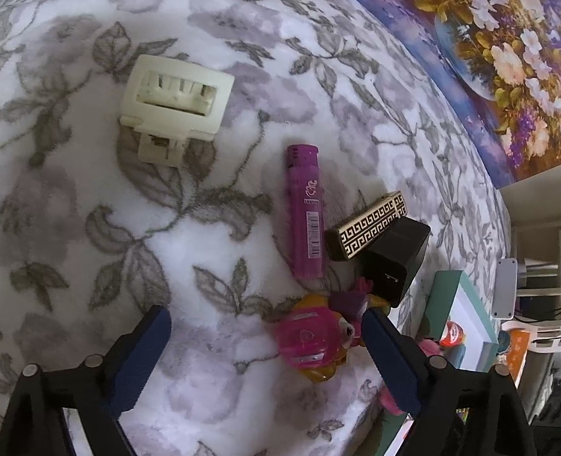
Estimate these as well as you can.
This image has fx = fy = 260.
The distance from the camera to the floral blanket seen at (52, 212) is 8.8 centimetres.
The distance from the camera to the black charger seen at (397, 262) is 13.8 centimetres.
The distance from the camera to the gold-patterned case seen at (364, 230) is 16.0 centimetres.
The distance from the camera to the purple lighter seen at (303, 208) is 14.5 centimetres.
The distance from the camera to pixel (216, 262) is 12.7 centimetres.
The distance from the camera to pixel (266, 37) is 16.2 centimetres.
